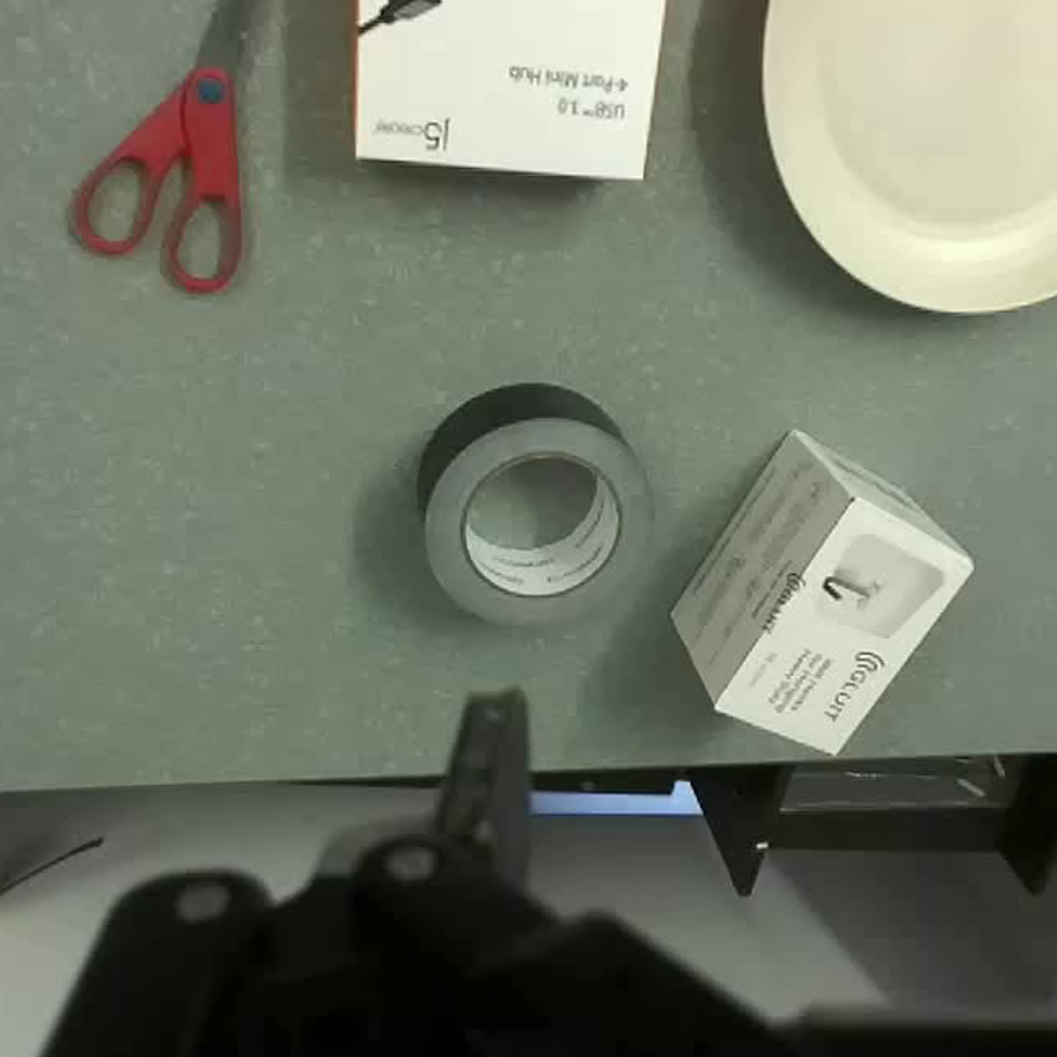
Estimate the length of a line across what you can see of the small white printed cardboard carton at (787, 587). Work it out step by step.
Real span ~ 12.3 cm
Endpoints: (717, 542), (904, 663)
Span in the image = sqrt((904 - 717)**2 + (663 - 542)**2) = 223 px
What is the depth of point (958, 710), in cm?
78.2
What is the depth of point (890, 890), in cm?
100.3
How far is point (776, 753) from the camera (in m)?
0.771
